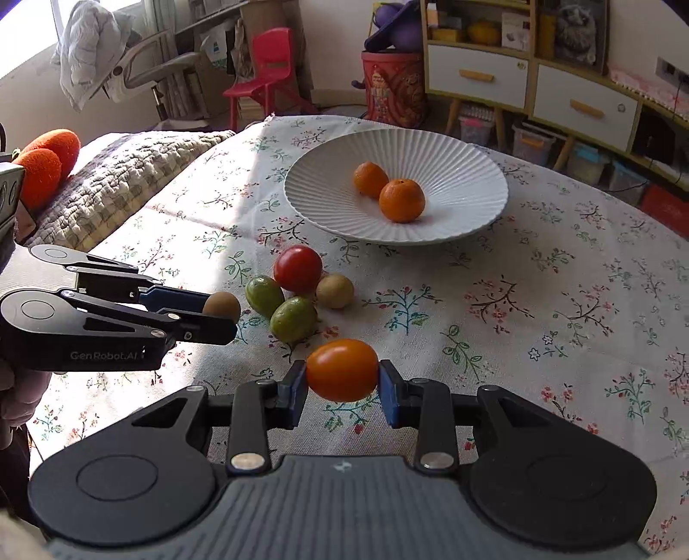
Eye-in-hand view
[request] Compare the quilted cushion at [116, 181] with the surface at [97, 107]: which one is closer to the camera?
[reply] quilted cushion at [116, 181]
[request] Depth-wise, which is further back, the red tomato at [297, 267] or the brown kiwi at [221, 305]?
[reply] red tomato
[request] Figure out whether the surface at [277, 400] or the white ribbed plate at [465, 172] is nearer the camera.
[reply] surface at [277, 400]
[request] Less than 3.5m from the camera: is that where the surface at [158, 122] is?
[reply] Yes.
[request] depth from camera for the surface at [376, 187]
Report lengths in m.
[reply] 0.301
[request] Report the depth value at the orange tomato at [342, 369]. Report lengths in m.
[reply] 0.132
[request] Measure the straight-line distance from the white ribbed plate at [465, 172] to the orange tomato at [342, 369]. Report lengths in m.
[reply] 0.262
